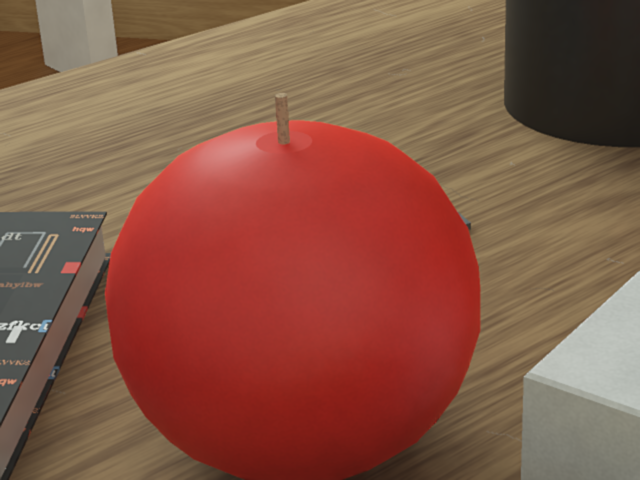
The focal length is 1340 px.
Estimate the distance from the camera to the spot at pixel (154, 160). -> About 452 mm
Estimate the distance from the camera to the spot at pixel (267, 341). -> About 250 mm
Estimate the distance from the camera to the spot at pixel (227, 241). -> About 254 mm
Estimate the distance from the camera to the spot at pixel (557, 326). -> About 345 mm
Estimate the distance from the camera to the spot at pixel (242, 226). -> About 254 mm
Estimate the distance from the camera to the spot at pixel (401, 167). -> About 273 mm
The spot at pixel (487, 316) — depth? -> About 351 mm
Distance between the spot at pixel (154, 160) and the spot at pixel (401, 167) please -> About 194 mm
